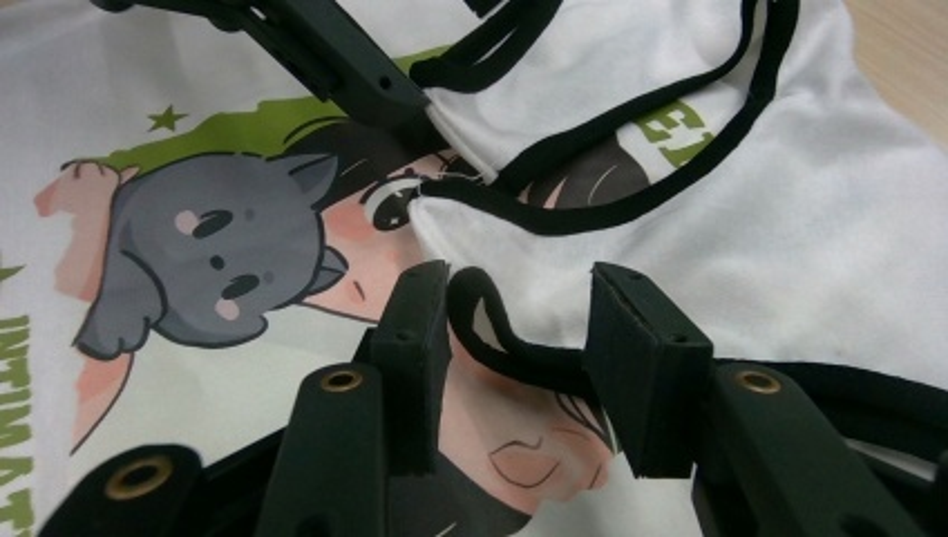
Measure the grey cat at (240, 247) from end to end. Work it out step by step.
True span ~ 6.2 cm
Endpoints: (103, 263), (323, 238)
Apparent span = sqrt((323 - 103)**2 + (263 - 238)**2) = 221 px
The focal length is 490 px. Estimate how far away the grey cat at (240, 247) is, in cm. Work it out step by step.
Depth = focal length * true span / apparent span = 490 * 6.2 / 221 = 13.7 cm
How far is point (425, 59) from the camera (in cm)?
18.8
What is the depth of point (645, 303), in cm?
8.0
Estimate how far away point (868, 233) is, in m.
0.137
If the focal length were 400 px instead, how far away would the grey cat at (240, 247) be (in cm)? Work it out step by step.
Depth = focal length * true span / apparent span = 400 * 6.2 / 221 = 11.2 cm
